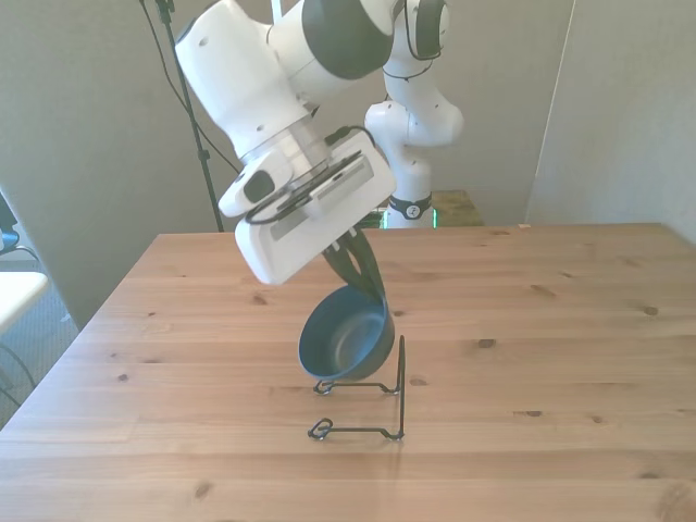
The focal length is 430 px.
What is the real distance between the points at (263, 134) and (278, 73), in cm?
6.2
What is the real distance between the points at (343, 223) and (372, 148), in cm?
9.6
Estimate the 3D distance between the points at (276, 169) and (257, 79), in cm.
8.1
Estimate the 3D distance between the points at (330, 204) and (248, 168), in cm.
9.3
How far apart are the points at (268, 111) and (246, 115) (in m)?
0.021
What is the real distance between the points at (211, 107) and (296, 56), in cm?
10.0
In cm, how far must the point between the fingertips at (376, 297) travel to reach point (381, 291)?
1.3
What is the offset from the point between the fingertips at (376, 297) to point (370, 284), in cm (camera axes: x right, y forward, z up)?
-0.9, -1.8, 1.7
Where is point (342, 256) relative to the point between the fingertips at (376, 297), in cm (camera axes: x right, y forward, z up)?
-4.1, -3.7, 4.9
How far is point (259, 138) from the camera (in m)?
0.406
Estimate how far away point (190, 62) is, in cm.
38.8
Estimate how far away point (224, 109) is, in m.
0.398
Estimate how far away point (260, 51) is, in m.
0.397
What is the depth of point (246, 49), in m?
0.388
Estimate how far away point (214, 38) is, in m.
0.378
